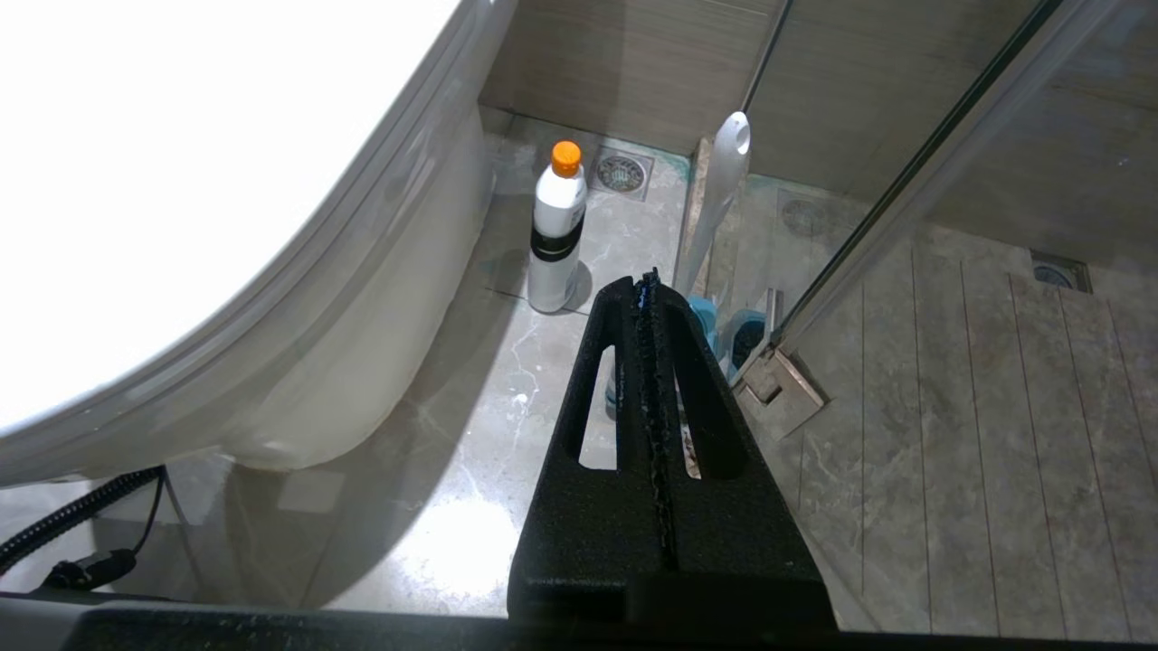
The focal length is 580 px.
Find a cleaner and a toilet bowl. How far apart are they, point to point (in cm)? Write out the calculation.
Cleaner: at (561, 188), depth ≈ 63.5 cm
Toilet bowl: at (242, 220), depth ≈ 33.8 cm
Offset in the image plane ≈ 19.7 cm
Depth offset = 63.5 - 33.8 = 29.7 cm
Distance = sqrt(offset in the image plane^2 + depth offset^2) = sqrt(19.7^2 + 29.7^2) = 35.6 cm
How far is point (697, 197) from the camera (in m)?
0.89
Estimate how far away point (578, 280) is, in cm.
84.2
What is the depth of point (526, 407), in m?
0.75
